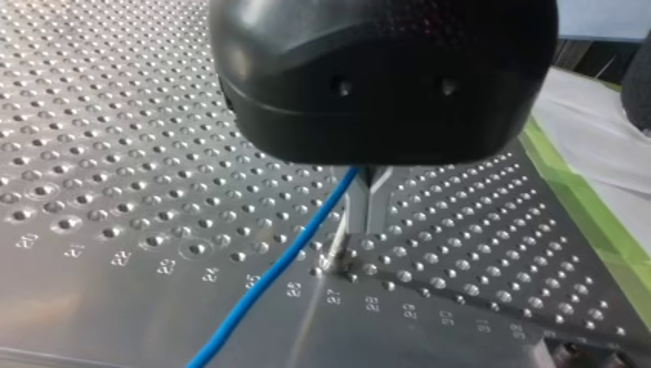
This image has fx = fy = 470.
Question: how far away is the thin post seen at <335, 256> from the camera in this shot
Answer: About 0.242 m.

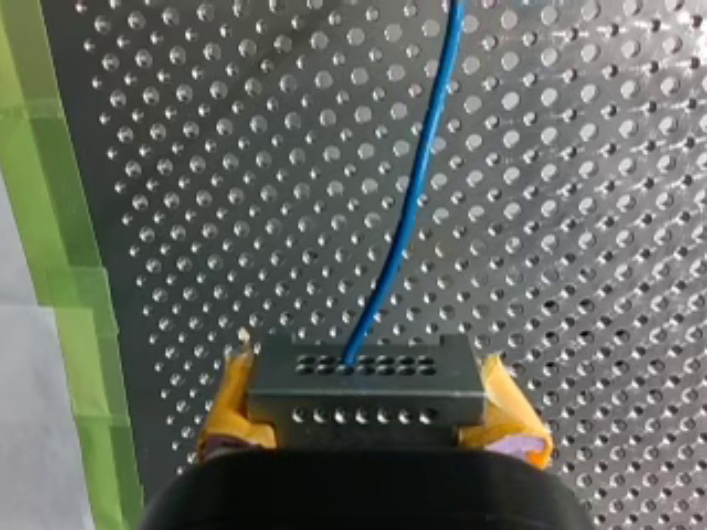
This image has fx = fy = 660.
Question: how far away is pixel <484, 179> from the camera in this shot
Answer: About 0.374 m.

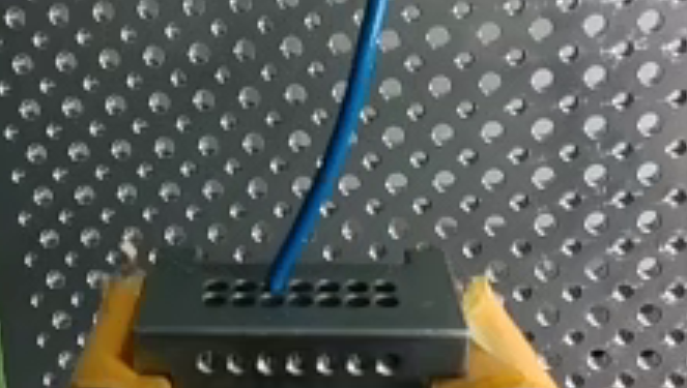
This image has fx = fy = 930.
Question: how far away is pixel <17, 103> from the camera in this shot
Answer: About 0.407 m.

